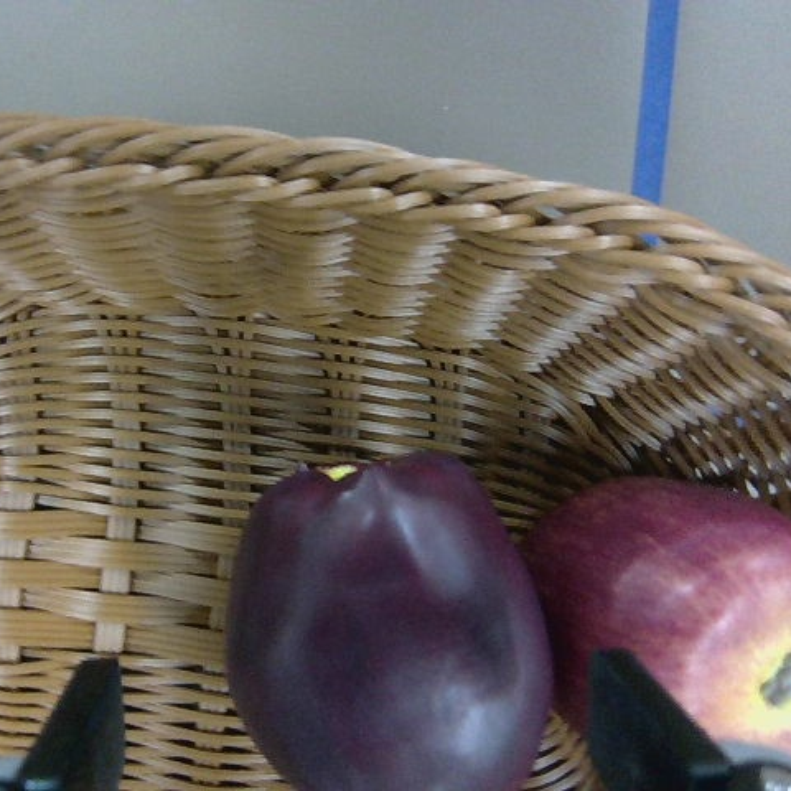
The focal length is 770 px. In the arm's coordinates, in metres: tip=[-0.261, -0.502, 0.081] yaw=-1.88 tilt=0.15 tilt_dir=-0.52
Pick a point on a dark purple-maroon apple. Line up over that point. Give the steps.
Dark purple-maroon apple: pixel (391, 651)
Spot straight below the gripper: (349, 670)
Offset right in the picture ≈ 0.008 m
Offset up in the picture ≈ 0.004 m
Picture right, in the arm's axes = (cos(yaw), sin(yaw)) = (cos(-1.88), sin(-1.88)) = (-0.304, -0.953)
Picture up, in the arm's axes = (-sin(yaw), cos(yaw)) = (0.953, -0.304)
Move = offset right × picture right + offset up × picture up = 0.008 × (-0.304, -0.953) + 0.004 × (0.953, -0.304) = (0.001, -0.009) m
New position = tip + move = (-0.261, -0.502) + (0.001, -0.009) = (-0.260, -0.511) m
Length of the move = √(0.001² + (-0.009)²) = 0.009 m
Already lined up (within 0.02 m)? 0.009 < 0.02, so yes
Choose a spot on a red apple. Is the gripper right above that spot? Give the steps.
Red apple: pixel (688, 575)
Spot straight below the gripper: (349, 670)
Offset right in the picture ≈ 0.077 m
Offset up in the picture ≈ 0.016 m
Picture right, in the arm's axes = (cos(yaw), sin(yaw)) = (cos(-1.88), sin(-1.88)) = (-0.304, -0.953)
Picture up, in the arm's axes = (-sin(yaw), cos(yaw)) = (0.953, -0.304)
Move = offset right × picture right + offset up × picture up = 0.077 × (-0.304, -0.953) + 0.016 × (0.953, -0.304) = (-0.008, -0.078) m
New position = tip + move = (-0.261, -0.502) + (-0.008, -0.078) = (-0.269, -0.580) m
Length of the move = √((-0.008)² + (-0.078)²) = 0.078 m
Lined up (within 0.02 m)? 0.078 ≥ 0.02, so no
